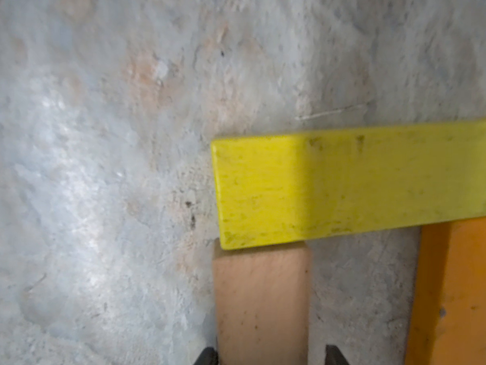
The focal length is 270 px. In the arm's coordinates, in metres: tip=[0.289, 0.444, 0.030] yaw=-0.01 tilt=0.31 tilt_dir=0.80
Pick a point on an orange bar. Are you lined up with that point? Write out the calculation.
Orange bar: pixel (461, 316)
Going straight down, the gripper lands at: (268, 359)
Error right in the picture ≈ 0.075 m
Error up in the picture ≈ 0.009 m
Picture right, in the arm's axes = (cos(yaw), sin(yaw)) = (cos(-0.01), sin(-0.01)) = (1.000, -0.010)
Picture up, in the arm's axes = (-sin(yaw), cos(yaw)) = (0.010, 1.000)
Move = error right × picture right + error up × picture up = 0.075 × (1.000, -0.010) + 0.009 × (0.010, 1.000) = (0.075, 0.008) m
Target = tip + move = (0.289, 0.444) + (0.075, 0.008) = (0.364, 0.452) m
Distance to move = √(0.075² + 0.008²) = 0.075 m
Lined up (within 0.02 m)? 0.075 ≥ 0.02, so no
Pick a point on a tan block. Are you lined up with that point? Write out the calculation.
Tan block: pixel (261, 303)
Going straight down, the gripper lands at: (268, 359)
Error right in the picture ≈ -0.004 m
Error up in the picture ≈ 0.027 m
Picture right, in the arm's axes = (cos(yaw), sin(yaw)) = (cos(-0.01), sin(-0.01)) = (1.000, -0.010)
Picture up, in the arm's axes = (-sin(yaw), cos(yaw)) = (0.010, 1.000)
Move = error right × picture right + error up × picture up = -0.004 × (1.000, -0.010) + 0.027 × (0.010, 1.000) = (-0.004, 0.027) m
Target = tip + move = (0.289, 0.444) + (-0.004, 0.027) = (0.285, 0.471) m
Distance to move = √((-0.004)² + 0.027²) = 0.027 m
Lined up (within 0.02 m)? 0.027 ≥ 0.02, so no
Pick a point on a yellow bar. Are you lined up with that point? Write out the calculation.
Yellow bar: pixel (351, 182)
Going straight down, the gripper lands at: (268, 359)
Error right in the picture ≈ 0.023 m
Error up in the picture ≈ 0.058 m
Picture right, in the arm's axes = (cos(yaw), sin(yaw)) = (cos(-0.01), sin(-0.01)) = (1.000, -0.010)
Picture up, in the arm's axes = (-sin(yaw), cos(yaw)) = (0.010, 1.000)
Move = error right × picture right + error up × picture up = 0.023 × (1.000, -0.010) + 0.058 × (0.010, 1.000) = (0.024, 0.058) m
Target = tip + move = (0.289, 0.444) + (0.024, 0.058) = (0.313, 0.502) m
Distance to move = √(0.024² + 0.058²) = 0.063 m
Lined up (within 0.02 m)? 0.063 ≥ 0.02, so no
